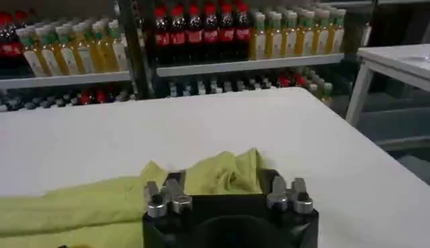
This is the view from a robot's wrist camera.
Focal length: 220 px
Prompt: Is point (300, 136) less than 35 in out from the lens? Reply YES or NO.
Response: YES.

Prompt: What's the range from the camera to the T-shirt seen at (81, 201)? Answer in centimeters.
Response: The camera is 27.5 cm from the T-shirt seen at (81, 201).

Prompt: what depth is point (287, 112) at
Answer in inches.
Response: Point (287, 112) sits about 18.3 in away.

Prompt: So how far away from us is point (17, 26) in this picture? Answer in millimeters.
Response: Looks like 916 mm.

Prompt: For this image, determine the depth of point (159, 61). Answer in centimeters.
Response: 100.0 cm or so.

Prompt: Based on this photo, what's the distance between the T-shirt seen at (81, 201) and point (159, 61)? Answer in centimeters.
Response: The distance is about 83.0 cm.

